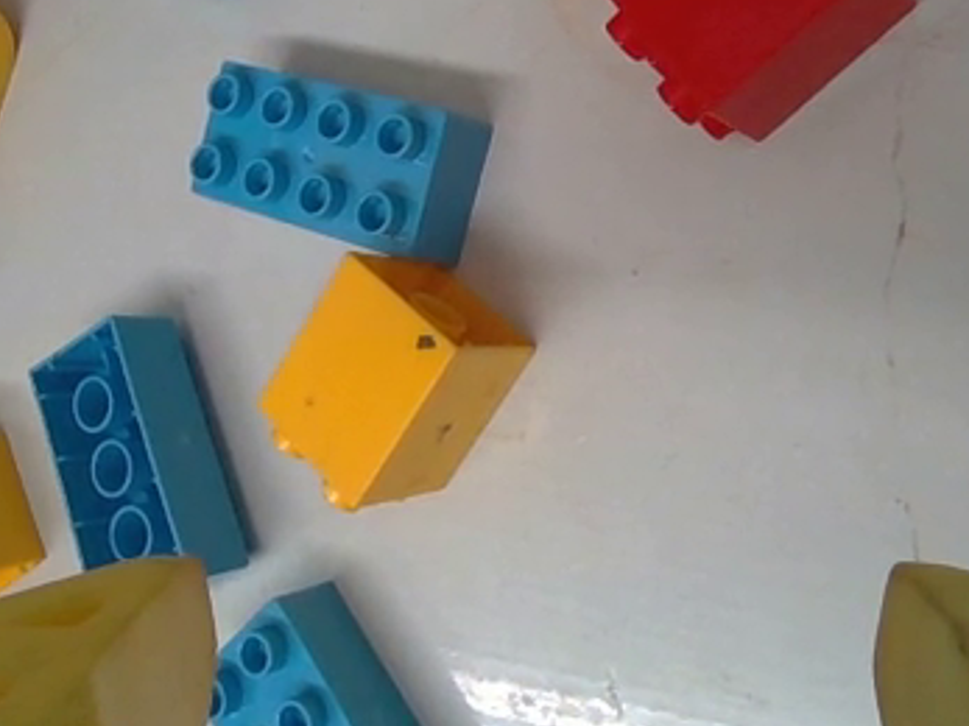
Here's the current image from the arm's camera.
1. After swapping the blue oblong brick at [141, 442] with the long blue brick at [342, 157], is the blue oblong brick at [141, 442] on the left or right side of the long blue brick at [342, 157], as seen by the camera?
1. right 2. left
1.
2. Which of the two gets the smaller horizontal pixel coordinate, the yellow block at [397, 378] or the blue oblong brick at [141, 442]?
1. the yellow block 2. the blue oblong brick
2.
3. Scanning the gripper right-to-left across the camera view, does it line up with the long blue brick at [342, 157] before or after crossing where it is now?
1. before 2. after
2.
